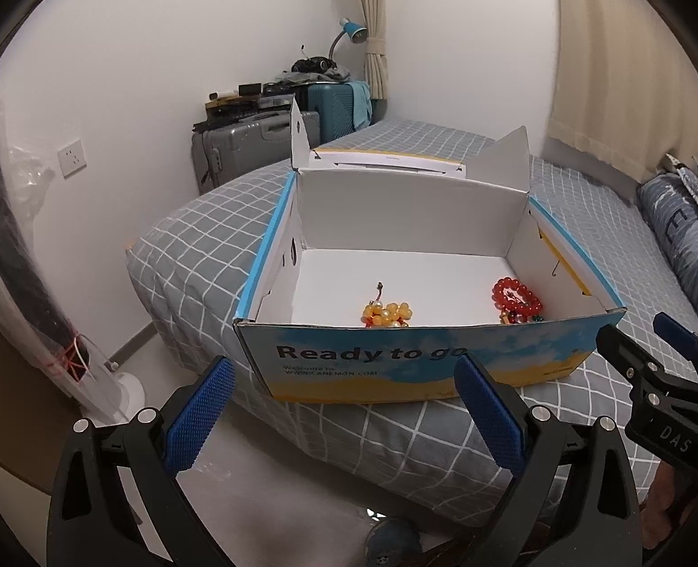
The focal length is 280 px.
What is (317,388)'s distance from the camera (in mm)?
205

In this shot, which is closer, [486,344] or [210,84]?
[486,344]

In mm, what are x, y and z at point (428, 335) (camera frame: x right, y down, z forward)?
(47, 30, 155)

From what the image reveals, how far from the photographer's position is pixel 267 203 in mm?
502

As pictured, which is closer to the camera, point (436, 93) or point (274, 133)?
point (274, 133)

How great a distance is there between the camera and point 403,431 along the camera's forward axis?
0.23 metres

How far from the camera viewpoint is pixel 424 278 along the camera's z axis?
35.4 centimetres

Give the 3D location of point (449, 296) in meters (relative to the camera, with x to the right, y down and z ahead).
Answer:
(0.127, 0.017, 0.331)

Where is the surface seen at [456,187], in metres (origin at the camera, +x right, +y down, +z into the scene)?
(0.141, -0.126, 0.327)

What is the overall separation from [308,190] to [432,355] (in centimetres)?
25.0

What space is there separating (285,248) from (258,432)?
68.0cm

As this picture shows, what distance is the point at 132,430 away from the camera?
0.05 meters

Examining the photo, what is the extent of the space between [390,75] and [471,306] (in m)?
1.38

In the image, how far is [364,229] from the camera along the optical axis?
0.37m

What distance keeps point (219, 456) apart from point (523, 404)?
843 millimetres

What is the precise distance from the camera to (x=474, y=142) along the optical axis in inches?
40.45

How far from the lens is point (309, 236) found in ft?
1.23

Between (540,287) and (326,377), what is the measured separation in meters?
0.31

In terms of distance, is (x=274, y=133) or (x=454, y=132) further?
(x=454, y=132)

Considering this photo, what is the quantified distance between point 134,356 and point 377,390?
1.08 metres

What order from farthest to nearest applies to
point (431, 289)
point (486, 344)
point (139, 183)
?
point (139, 183), point (431, 289), point (486, 344)

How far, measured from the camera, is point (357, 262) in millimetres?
372

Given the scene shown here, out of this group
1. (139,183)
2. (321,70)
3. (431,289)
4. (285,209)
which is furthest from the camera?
(321,70)
